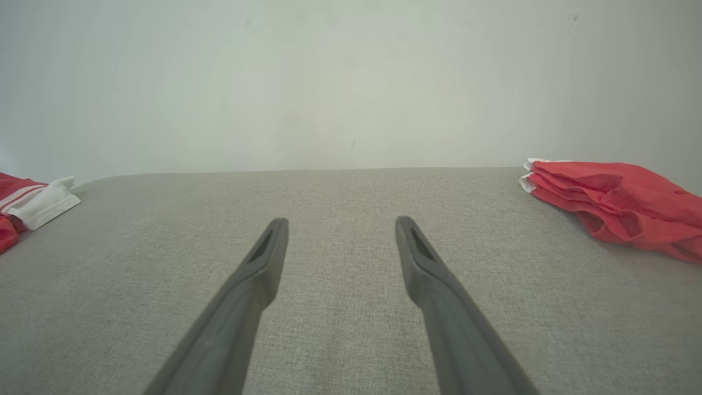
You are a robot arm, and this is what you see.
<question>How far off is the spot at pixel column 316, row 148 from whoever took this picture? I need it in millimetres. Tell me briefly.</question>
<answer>Along the camera's viewing axis, the spot at pixel column 316, row 148 is 606 mm out.</answer>
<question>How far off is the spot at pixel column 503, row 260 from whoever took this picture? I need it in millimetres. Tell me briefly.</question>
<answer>Along the camera's viewing axis, the spot at pixel column 503, row 260 is 233 mm out.</answer>
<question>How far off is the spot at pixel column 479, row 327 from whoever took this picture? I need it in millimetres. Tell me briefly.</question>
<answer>Along the camera's viewing axis, the spot at pixel column 479, row 327 is 65 mm out.</answer>
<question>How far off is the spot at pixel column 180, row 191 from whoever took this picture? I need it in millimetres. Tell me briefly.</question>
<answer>Along the camera's viewing axis, the spot at pixel column 180, row 191 is 409 mm out.</answer>
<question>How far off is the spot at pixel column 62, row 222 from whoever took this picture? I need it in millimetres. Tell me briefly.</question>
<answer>Along the camera's viewing axis, the spot at pixel column 62, row 222 is 358 mm out.</answer>
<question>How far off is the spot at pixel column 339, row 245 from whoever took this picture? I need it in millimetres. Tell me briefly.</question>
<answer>Along the camera's viewing axis, the spot at pixel column 339, row 245 is 263 mm out.</answer>
